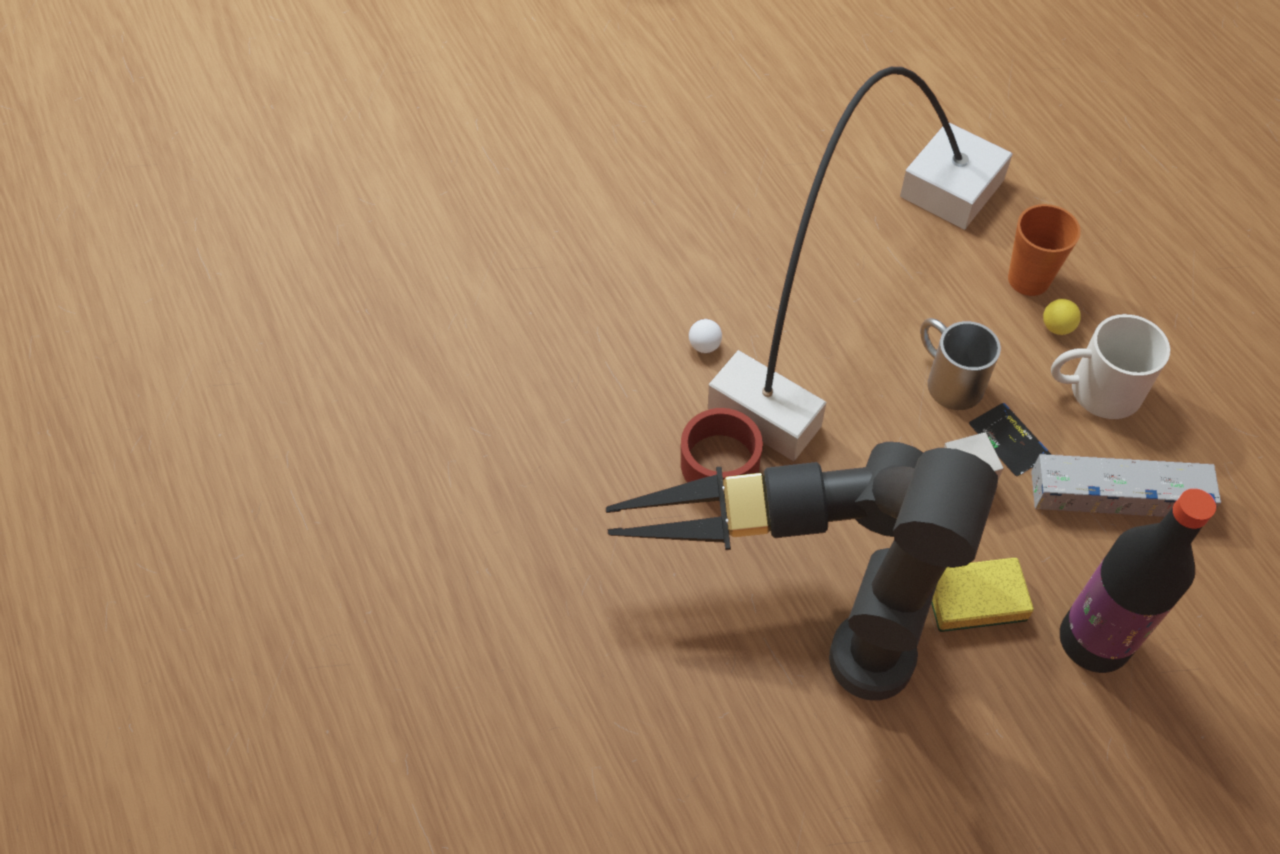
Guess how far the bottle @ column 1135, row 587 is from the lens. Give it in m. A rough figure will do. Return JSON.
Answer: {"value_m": 1.2}
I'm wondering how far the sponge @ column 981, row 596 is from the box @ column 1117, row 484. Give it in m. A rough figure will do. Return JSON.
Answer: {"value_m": 0.2}
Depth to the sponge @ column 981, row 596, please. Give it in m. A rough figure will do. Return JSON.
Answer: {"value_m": 1.3}
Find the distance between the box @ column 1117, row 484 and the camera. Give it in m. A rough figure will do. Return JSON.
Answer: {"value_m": 1.4}
